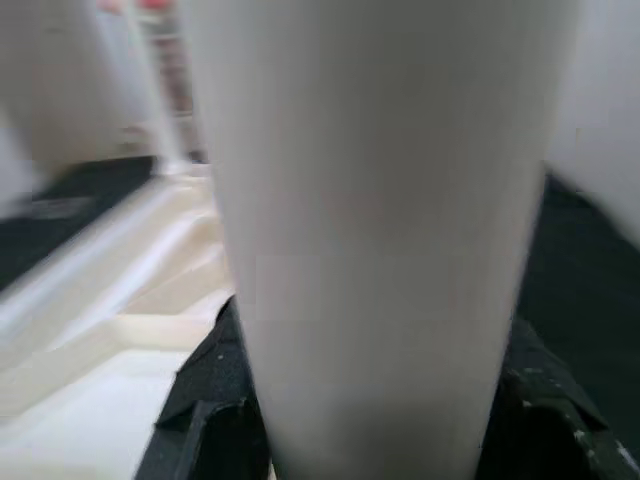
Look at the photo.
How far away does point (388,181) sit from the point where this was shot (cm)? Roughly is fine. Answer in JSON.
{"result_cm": 5}
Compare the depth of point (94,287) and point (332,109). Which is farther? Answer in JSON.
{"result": "point (94,287)"}
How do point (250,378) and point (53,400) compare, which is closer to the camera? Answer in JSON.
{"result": "point (250,378)"}
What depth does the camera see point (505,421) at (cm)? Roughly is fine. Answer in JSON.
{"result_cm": 6}
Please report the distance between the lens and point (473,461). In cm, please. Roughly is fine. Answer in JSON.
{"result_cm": 6}
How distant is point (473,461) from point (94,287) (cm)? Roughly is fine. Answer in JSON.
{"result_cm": 35}
